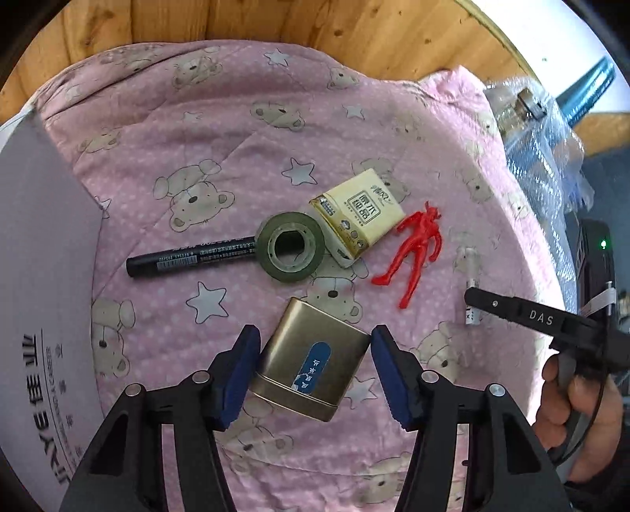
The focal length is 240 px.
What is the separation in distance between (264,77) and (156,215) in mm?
183

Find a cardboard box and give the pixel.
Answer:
(39, 255)

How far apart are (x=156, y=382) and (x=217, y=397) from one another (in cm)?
9.7

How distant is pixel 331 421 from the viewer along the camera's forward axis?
15.1cm

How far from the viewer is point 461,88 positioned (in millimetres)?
271

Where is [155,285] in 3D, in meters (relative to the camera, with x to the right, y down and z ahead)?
(-0.109, 0.013, 0.140)

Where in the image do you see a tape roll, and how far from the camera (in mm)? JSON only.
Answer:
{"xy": [291, 246], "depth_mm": 166}

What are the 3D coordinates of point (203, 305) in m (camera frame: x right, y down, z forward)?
(-0.074, 0.026, 0.148)

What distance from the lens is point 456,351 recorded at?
199 millimetres

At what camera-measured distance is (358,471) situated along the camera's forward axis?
5.61 inches

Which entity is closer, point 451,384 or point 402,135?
point 451,384

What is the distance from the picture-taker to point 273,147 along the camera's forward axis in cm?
19.5

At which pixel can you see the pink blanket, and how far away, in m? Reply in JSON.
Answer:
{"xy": [236, 130], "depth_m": 0.184}

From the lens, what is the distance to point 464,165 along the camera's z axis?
11.39 inches

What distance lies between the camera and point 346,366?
0.366 ft

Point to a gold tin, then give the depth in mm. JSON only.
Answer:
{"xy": [310, 360], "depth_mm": 109}

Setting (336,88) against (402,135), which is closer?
(336,88)

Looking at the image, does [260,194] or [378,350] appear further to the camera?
[260,194]

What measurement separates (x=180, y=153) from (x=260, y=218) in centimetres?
9.5

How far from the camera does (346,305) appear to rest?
180 mm

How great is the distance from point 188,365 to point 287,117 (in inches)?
9.14
